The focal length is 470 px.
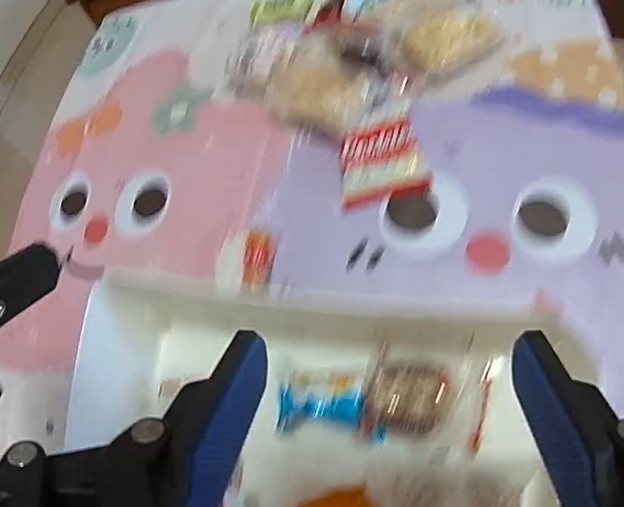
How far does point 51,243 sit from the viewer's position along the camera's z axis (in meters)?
0.44

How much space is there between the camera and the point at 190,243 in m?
0.39

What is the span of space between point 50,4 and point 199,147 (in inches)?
92.89

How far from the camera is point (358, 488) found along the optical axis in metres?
0.28

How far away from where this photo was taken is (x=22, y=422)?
379 millimetres

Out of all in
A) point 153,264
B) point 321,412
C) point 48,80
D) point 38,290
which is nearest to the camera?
point 38,290

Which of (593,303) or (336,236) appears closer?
(593,303)

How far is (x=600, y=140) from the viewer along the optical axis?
0.32 meters

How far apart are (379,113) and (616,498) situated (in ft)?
1.12

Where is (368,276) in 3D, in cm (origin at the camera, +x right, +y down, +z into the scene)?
(4.1, 1.7, 33.3)

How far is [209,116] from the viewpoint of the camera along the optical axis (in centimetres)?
43.7

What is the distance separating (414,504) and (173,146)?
37.4cm

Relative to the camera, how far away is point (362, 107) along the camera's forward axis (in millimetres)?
361

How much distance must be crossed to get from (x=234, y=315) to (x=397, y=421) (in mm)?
126

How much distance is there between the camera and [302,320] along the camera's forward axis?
28.9 centimetres

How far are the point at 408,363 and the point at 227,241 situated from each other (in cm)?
18.0

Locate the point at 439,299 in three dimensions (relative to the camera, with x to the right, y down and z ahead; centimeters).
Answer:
(8.8, 3.3, 31.2)

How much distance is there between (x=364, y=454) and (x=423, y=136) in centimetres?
24.9

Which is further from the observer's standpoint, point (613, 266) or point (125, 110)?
point (125, 110)

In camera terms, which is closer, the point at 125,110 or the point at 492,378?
the point at 492,378

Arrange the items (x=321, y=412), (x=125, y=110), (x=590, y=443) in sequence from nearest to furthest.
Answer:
(x=590, y=443), (x=321, y=412), (x=125, y=110)

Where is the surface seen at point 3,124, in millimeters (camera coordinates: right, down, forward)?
(-1460, -544, 1740)

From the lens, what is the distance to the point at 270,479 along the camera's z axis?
0.30 meters
